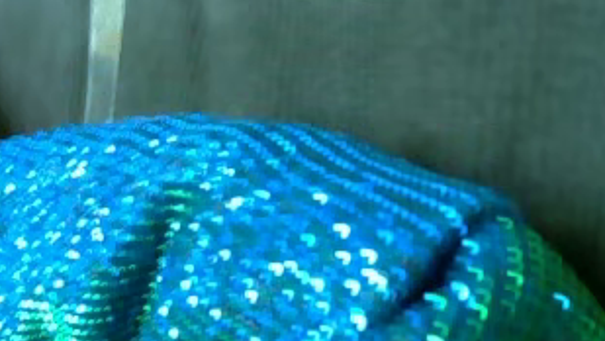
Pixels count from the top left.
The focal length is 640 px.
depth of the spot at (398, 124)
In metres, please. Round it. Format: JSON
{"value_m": 0.14}
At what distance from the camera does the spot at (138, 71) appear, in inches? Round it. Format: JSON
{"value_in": 8}
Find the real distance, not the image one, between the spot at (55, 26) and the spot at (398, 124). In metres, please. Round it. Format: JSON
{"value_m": 0.15}
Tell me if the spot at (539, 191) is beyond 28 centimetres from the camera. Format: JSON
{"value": false}
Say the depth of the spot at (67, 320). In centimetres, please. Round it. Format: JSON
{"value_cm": 9}
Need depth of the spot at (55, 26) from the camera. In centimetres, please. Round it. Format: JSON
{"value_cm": 24}
